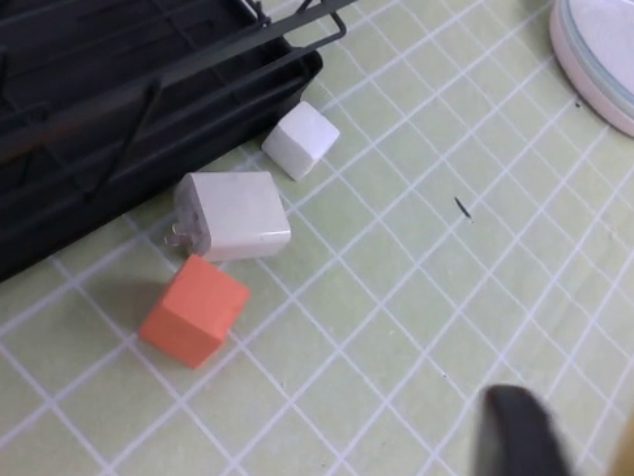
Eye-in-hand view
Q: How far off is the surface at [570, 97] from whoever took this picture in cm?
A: 69.4
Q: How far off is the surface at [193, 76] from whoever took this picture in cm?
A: 47.1
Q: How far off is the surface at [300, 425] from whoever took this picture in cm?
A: 41.0
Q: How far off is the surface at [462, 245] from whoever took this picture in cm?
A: 53.3
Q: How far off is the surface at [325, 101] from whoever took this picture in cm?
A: 53.9
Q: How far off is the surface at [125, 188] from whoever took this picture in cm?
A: 40.0
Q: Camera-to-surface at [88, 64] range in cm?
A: 45.0
